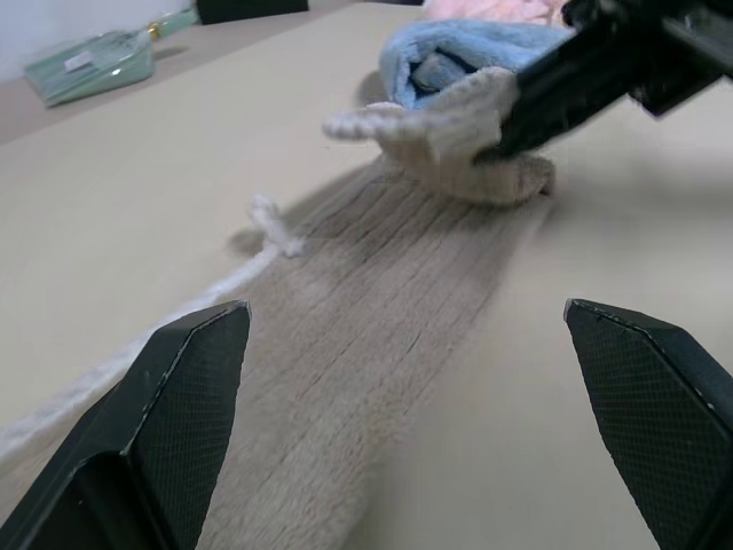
### Let me know the depth of the ribbed towel @ (344,379).
A: 10.7 centimetres
B: 17.0 centimetres
B

### How long would a straight line from point (428,48) to the ribbed towel @ (344,379) be?
A: 28.3 centimetres
B: 6.5 centimetres
C: 13.5 centimetres
A

### For point (440,22) and point (637,380), how much farther from the camera is the first?
A: 32.8 centimetres
B: 21.5 centimetres
A

### How much farther off is point (519,264) than point (636,329)?
A: 13.9 centimetres
B: 43.7 centimetres
C: 24.7 centimetres
D: 77.3 centimetres
A

### I want to know how far point (109,367) is from the camera.
A: 18.0 centimetres
B: 31.4 centimetres
C: 95.5 centimetres
D: 54.8 centimetres
A

### Along the viewing direction, how far away is point (434,480)?
A: 6.7 centimetres
B: 14.1 centimetres
C: 30.0 centimetres
D: 3.1 centimetres
B

### What depth does the camera see point (428,48) at?
A: 34.6 centimetres
B: 17.9 centimetres
A

### Please compute the straight-line distance between point (519,264) and point (109,367).
A: 9.1 centimetres
B: 18.4 centimetres
B

